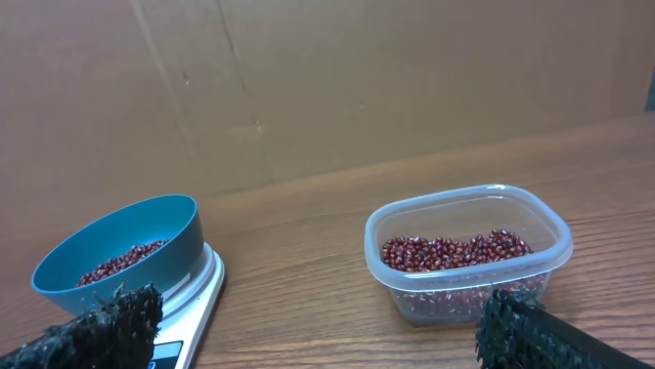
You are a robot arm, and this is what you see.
What's the distance to the scale at pixel column 189, row 297 from the camera position?
0.351 m
Which direction and how far sideways to align the fingertips with the scale at pixel column 189, row 297?
0.145 m left
